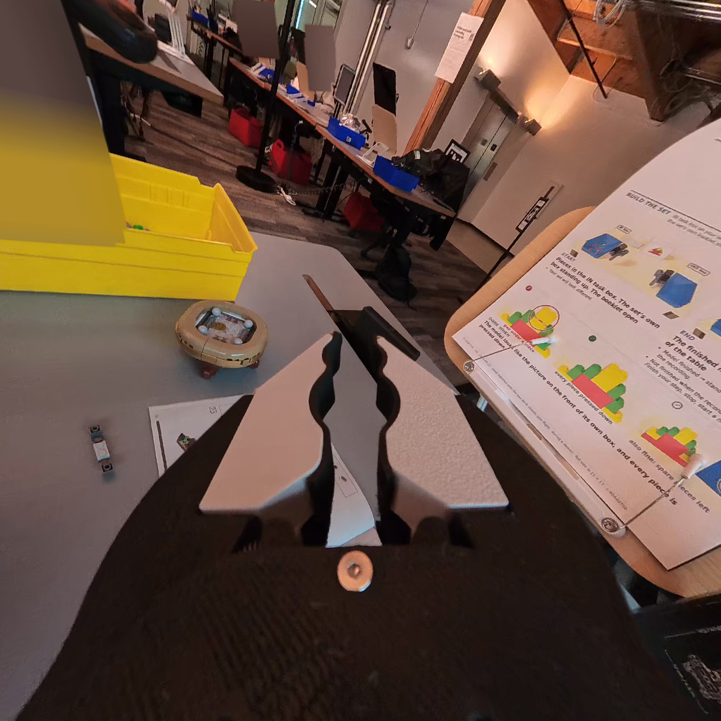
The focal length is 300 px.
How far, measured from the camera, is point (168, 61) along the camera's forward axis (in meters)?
1.281

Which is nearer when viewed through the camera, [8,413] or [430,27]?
[8,413]

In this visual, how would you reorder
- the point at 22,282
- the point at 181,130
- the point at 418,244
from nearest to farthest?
the point at 22,282 < the point at 181,130 < the point at 418,244

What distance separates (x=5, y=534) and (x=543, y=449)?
438mm

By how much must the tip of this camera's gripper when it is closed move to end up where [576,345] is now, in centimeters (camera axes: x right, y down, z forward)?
(22.9, -0.3, 16.5)

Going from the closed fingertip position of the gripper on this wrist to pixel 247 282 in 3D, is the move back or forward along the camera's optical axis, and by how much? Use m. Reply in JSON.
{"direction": "forward", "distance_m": 0.382}

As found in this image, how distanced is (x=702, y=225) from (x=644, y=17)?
542.9 cm

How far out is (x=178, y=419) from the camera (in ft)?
1.019

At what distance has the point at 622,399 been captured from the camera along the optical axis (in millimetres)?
290

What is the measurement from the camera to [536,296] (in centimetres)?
35.0

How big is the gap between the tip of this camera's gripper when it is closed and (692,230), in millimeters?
354

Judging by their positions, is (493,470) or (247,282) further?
(247,282)

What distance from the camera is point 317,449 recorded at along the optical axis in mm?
77

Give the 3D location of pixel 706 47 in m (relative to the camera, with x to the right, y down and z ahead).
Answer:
(4.446, -4.022, 3.887)

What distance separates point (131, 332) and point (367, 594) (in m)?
0.422

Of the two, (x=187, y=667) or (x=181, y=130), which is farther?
(x=181, y=130)

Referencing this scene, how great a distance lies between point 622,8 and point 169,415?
5234mm

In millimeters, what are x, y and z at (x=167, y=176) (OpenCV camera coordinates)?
(-305, -291, 478)

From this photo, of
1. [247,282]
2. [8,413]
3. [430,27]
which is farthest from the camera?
[430,27]

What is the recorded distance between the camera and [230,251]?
0.407 metres

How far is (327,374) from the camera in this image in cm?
10.4

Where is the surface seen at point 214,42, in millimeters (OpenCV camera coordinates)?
(-2162, -4728, 4494)

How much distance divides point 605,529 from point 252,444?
0.333 metres

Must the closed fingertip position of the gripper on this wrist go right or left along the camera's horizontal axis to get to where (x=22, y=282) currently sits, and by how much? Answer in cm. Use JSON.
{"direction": "left", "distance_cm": 36.4}

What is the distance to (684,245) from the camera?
28.3 centimetres

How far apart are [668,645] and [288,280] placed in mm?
636

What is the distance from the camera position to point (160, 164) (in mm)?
2388
